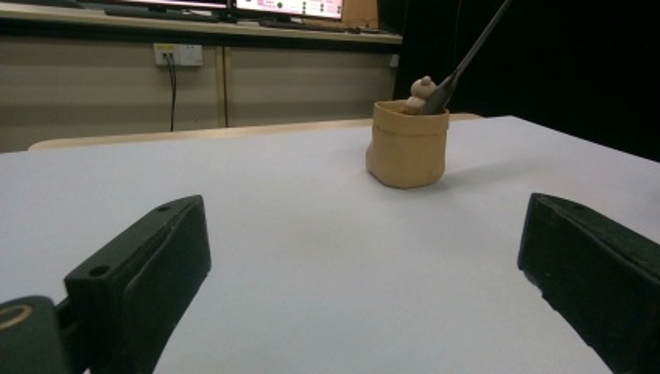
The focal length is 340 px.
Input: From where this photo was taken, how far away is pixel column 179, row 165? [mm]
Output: 352
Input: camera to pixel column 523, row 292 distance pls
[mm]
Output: 228
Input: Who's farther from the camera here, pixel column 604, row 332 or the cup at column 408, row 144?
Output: cup at column 408, row 144
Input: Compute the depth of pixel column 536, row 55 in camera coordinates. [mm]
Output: 1021
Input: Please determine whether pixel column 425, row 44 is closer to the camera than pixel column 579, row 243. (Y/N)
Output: N.
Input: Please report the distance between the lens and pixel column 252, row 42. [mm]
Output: 1388
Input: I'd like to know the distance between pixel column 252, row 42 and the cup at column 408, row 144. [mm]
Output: 1261
